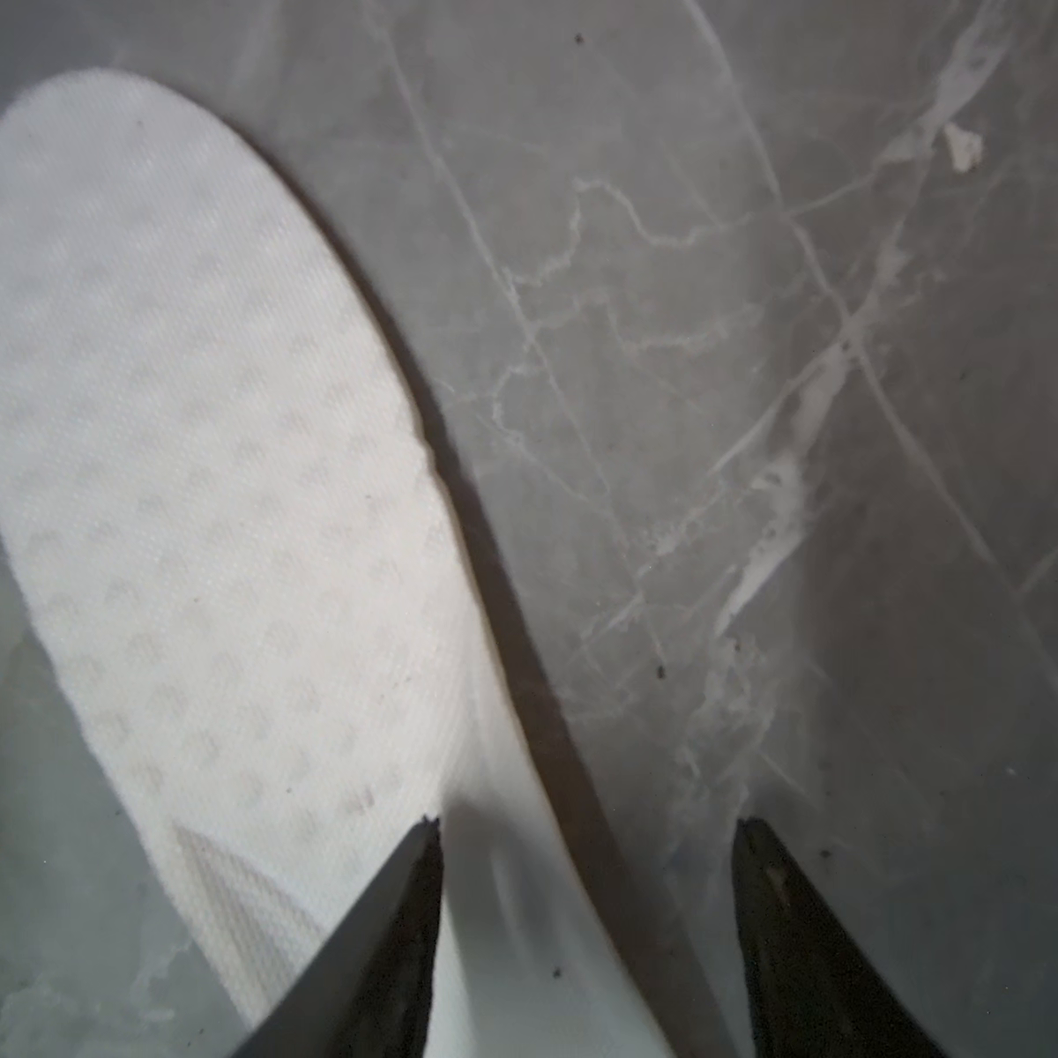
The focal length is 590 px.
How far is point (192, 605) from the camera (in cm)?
10.1
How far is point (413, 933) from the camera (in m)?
0.082
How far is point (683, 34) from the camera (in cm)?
9.8
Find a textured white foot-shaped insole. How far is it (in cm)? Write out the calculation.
Position in the image: (215, 494)
Edges: (61, 685), (455, 529)
Span in pixels = √((455 - 61)² + (685 - 529)²) = 424 px
True span ≈ 7.4 cm
Depth = focal length × true span / span in pixels = 590 × 7.4 / 424 = 10.3 cm
